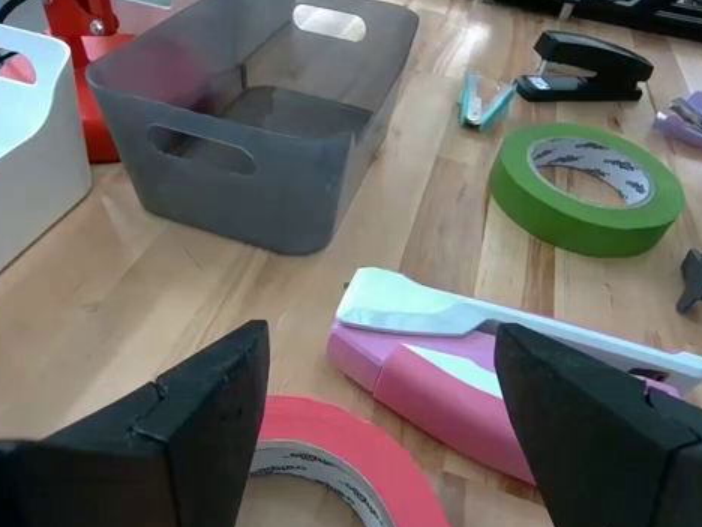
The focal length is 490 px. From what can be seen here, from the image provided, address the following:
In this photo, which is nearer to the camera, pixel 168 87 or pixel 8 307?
pixel 8 307

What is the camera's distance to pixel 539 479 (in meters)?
0.09

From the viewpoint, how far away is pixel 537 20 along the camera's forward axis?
0.62 m

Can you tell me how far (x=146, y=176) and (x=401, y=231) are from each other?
152 mm

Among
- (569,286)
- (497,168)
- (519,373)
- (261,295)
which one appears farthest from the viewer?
(497,168)

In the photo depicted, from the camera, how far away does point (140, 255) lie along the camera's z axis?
0.876 ft

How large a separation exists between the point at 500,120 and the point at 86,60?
1.067 ft

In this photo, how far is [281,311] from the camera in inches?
9.88

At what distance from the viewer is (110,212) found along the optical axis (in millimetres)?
288

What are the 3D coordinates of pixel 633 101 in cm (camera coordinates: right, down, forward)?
(28.1, -16.1, 48.6)

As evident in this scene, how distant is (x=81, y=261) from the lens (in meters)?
0.26

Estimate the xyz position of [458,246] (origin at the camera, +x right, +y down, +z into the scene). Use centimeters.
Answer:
(6.5, -1.0, 29.9)

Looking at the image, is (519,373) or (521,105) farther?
(521,105)

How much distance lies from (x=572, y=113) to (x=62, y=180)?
41.9cm

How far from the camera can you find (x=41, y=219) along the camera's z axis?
26.1 cm

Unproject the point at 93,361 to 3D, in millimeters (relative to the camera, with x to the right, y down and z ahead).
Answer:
(-118, 45, 219)

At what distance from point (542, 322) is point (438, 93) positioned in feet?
0.94

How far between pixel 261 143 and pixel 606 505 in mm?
202

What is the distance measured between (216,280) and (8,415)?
0.11 metres

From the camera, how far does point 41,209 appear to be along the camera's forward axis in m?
0.26

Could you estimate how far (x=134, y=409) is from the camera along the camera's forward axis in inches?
2.61

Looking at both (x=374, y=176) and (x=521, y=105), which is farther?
(x=521, y=105)

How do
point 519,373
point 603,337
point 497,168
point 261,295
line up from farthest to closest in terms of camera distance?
point 497,168
point 261,295
point 603,337
point 519,373
